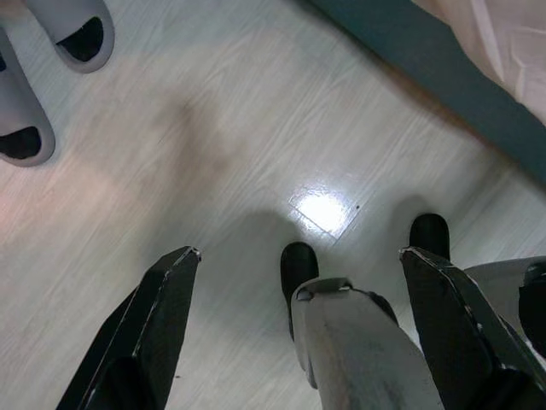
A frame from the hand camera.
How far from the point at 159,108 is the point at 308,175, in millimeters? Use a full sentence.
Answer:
The real-world distance between the point at 308,175 and the point at 159,108 is approximately 286 mm.
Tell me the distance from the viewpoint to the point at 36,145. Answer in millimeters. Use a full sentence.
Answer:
The distance from the camera to the point at 36,145 is 570 mm.
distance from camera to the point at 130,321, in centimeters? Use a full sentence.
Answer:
From where the picture was taken, the point at 130,321 is about 7.2 cm away.
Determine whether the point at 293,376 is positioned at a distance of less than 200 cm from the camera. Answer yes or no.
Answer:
yes
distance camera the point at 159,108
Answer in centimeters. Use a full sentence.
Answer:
The point at 159,108 lies at roughly 60.3 cm from the camera.
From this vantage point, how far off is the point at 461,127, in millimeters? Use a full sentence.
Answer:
The camera sees the point at 461,127 at a depth of 618 mm.
